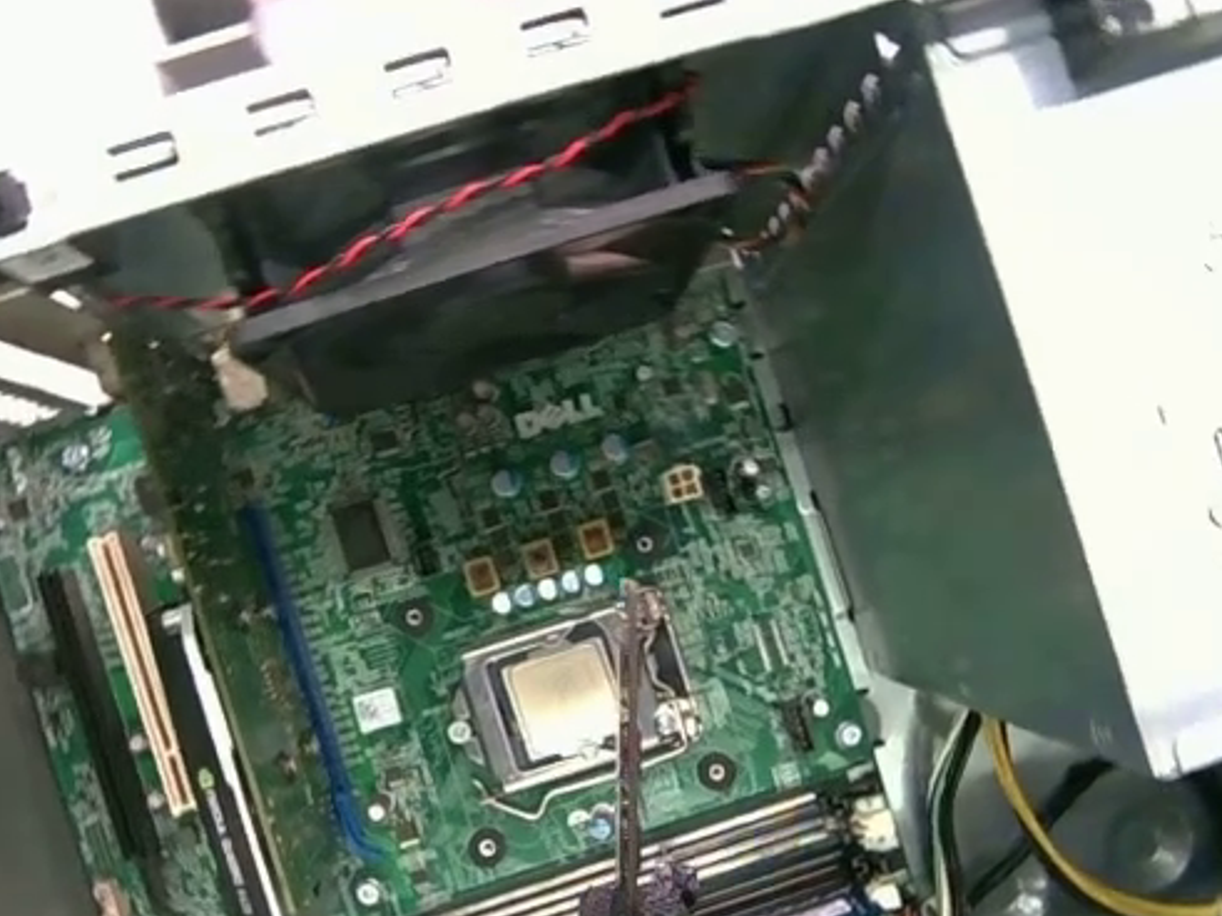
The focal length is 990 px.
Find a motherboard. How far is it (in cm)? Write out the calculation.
Pixel: (317, 643)
Edges: (54, 767), (823, 569)
Size in pixels = √((823 − 54)² + (767 − 569)²) = 794 px
Real size ≈ 24.8 cm
Distance from the camera = focal length × real size / size in pixels = 990 × 24.8 / 794 = 30.9 cm
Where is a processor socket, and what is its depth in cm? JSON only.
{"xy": [538, 685], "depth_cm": 30.3}
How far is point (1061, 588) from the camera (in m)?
0.183
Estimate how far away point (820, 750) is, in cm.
31.2
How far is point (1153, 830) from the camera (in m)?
0.326
